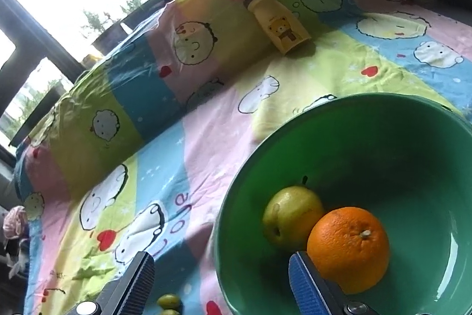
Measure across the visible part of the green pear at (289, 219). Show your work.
Physical size ~ 5.2 cm
Endpoints: (275, 245), (307, 188)
Apparent size = sqrt((307 - 275)**2 + (245 - 188)**2) = 65 px
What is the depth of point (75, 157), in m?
0.576
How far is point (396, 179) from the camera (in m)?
0.201
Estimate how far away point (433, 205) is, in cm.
16.6
